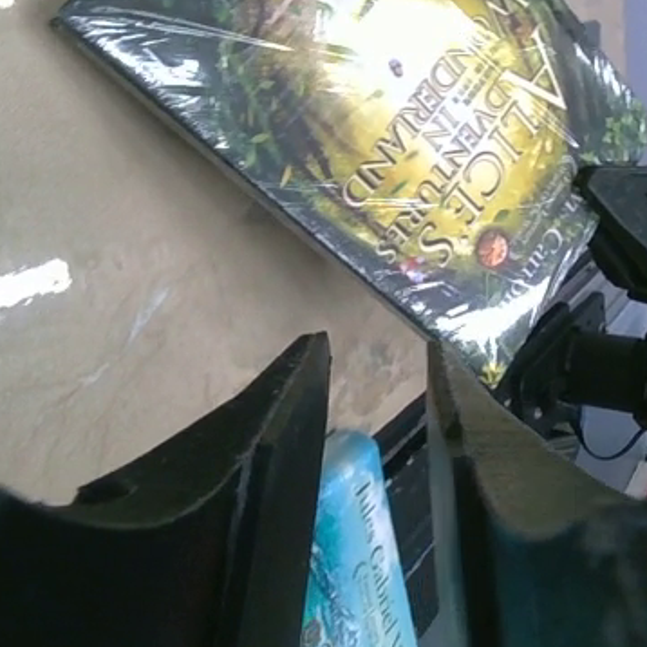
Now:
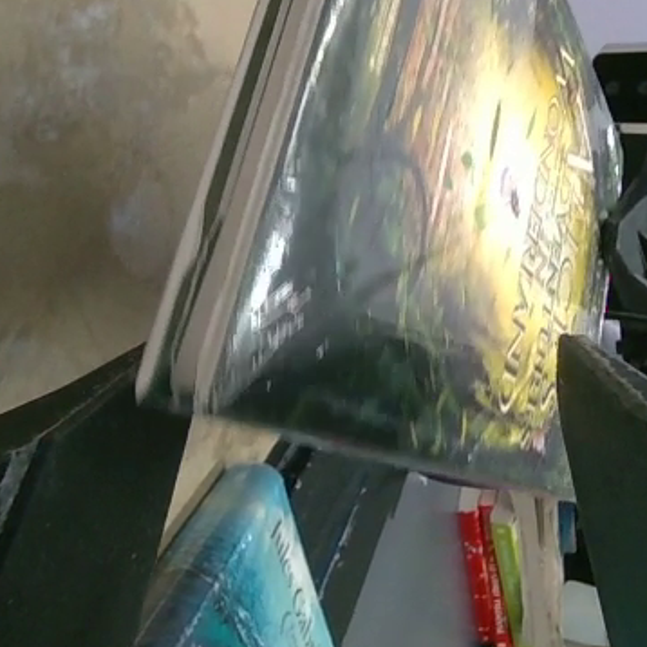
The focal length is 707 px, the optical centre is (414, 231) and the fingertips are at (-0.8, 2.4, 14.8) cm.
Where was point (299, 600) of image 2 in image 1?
[377, 556]
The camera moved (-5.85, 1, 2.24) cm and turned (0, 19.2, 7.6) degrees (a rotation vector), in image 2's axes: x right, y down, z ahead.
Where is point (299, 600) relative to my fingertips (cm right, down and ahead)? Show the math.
Match in image 1: (377, 556)
Lens distortion: small
Without the rotation = (377, 556) rotated by (0, -19.2, -7.6) degrees = (175, 596)
Parallax in x = 175 - 299 = -124 px
Pixels from centre = 175 - 414 = -239 px
Depth = (focal length × move right - pixels from centre × move ahead) / parallax = (707 × (-5.85) - (-239) × 2.24) / (-124) = (-4135.95 - (-535.36)) / (-124) = -3600.59 / (-124) = 29.0 cm
Right of the camera ≈ -4.8 cm
Down from the camera ≈ 15.3 cm
From the fingertips = (right, down, depth) - fingertips = (-4.8, 15.3, 29.0) - (-0.8, 2.4, 14.8) = (-4.0, 12.9, 14.2) cm
Between the fingers? no
